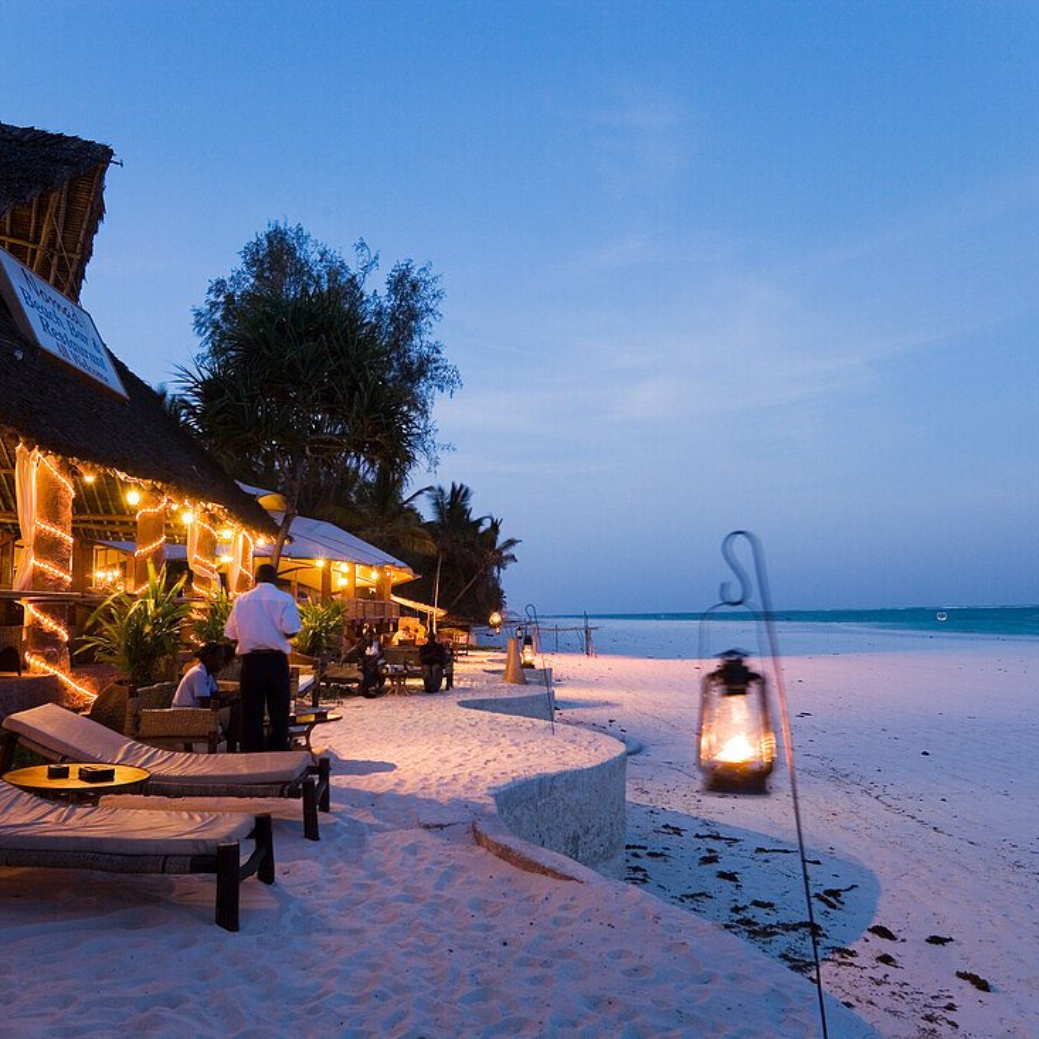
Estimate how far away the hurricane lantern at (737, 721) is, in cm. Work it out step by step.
Edges: (739, 649), (731, 793)
True size ≈ 39.8 cm
Apparent size = √((739 - 731)² + (793 - 649)²) = 144 px
Focal length ≈ 850 px
Distance from the camera = focal length × true size / apparent size = 850 × 39.8 / 144 = 234.9 cm
